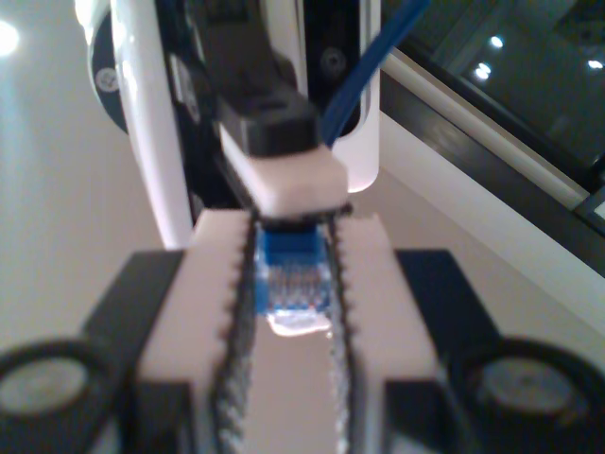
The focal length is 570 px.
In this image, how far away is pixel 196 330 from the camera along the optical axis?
0.080 metres

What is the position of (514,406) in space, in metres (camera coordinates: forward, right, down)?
(0.064, 0.024, 0.019)

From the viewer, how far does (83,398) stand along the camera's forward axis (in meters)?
0.065

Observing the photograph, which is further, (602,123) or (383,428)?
(602,123)

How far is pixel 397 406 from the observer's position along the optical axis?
69 millimetres

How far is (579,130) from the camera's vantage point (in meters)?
2.194

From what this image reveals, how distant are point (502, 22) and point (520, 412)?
223.9cm

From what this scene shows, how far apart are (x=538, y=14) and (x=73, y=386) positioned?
7.431 feet

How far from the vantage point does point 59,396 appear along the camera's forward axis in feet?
0.214

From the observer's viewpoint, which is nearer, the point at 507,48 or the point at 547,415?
the point at 547,415

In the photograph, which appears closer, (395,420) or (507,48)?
(395,420)

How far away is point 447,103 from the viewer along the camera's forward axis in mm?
2116

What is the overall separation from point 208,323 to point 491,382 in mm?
38

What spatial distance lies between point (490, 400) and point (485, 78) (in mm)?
2326

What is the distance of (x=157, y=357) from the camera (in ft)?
0.250

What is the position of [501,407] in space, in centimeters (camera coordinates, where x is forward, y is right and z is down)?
(6.3, 2.2, 1.9)

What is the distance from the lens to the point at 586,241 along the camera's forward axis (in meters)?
2.051

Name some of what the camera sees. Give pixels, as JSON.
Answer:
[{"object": "thin bright-blue Ethernet cable", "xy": [352, 90]}]
